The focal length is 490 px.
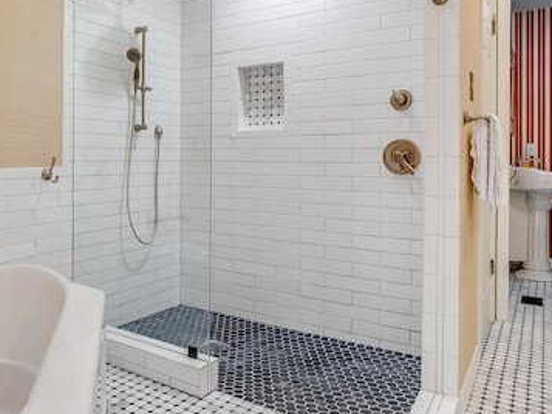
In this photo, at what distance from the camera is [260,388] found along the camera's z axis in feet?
7.95

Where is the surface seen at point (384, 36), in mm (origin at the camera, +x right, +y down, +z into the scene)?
(598, -971, 2846)

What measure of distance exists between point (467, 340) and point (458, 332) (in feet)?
1.22

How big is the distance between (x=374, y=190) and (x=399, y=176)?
0.16 metres

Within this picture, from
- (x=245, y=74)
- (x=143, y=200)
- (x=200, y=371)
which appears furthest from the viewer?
(x=245, y=74)

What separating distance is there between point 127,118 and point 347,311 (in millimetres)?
1725

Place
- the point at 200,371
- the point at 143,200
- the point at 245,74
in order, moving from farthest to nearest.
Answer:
1. the point at 245,74
2. the point at 143,200
3. the point at 200,371

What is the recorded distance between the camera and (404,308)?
297 centimetres

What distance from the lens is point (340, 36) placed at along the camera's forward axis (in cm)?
295

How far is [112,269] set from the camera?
2.73m

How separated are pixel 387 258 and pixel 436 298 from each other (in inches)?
32.5

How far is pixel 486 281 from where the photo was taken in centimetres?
333

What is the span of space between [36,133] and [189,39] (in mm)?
950

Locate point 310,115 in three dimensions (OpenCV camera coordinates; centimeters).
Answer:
(20, -57, 308)

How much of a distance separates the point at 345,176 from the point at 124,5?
1.63 m

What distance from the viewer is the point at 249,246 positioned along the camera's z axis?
334 cm

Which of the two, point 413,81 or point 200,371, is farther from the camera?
point 413,81

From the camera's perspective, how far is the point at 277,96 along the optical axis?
3.22m

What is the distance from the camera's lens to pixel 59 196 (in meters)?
2.51

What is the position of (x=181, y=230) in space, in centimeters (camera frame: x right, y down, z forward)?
(-52, 13, 264)

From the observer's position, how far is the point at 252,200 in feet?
10.8

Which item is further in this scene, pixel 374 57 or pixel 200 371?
pixel 374 57
